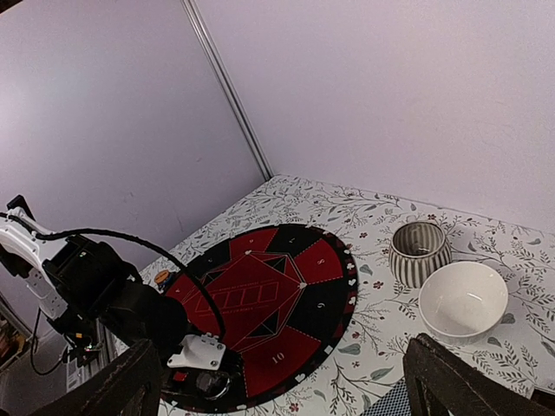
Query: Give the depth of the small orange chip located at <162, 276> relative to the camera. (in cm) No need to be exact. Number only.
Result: 73
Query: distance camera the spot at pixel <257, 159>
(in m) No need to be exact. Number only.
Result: 1.04
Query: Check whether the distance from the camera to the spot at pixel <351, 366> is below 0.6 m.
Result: Yes
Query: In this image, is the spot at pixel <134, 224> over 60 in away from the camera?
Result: No
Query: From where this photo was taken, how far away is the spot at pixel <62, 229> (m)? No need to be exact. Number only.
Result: 0.73
